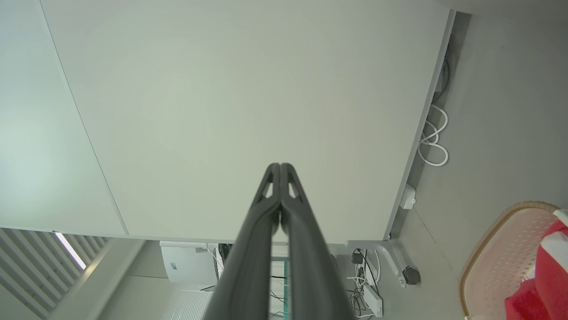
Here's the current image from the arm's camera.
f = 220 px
Need depth of the surface at (62, 143) from the camera. [cm] Round it. Just the number. 79
Distance, the surface at (193, 35) to the surface at (309, 62) (cm)? Round it. Just the number. 34
How far does the camera sit from the surface at (100, 106) (cm)? Round it. Just the number. 71
Tell me the distance between the camera and the surface at (193, 35). [cm] Round it. Just the number. 61
